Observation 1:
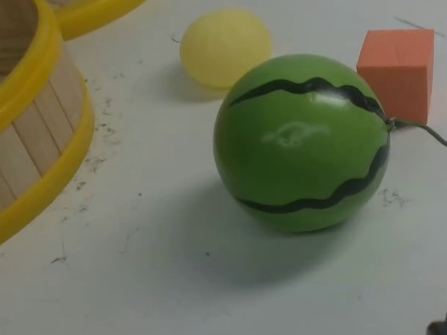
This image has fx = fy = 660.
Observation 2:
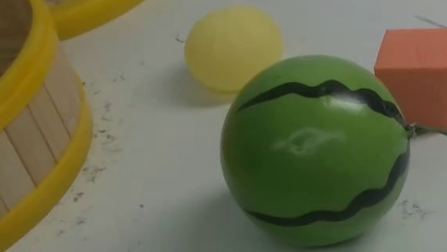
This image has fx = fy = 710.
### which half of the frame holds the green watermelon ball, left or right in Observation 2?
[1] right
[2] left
[1]

